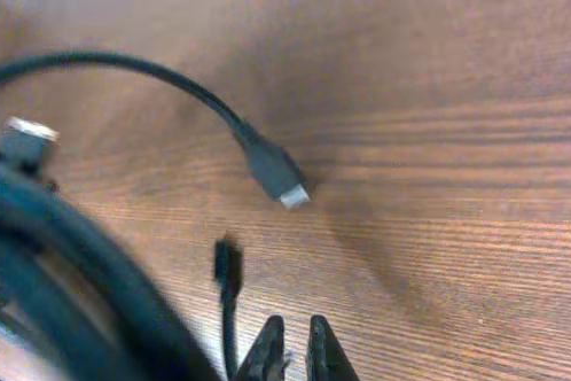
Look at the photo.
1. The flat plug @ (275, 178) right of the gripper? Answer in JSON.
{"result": false}
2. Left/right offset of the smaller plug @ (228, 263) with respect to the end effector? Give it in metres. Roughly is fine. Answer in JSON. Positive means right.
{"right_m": -0.04}
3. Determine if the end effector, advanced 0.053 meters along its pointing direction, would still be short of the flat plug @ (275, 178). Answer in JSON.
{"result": true}
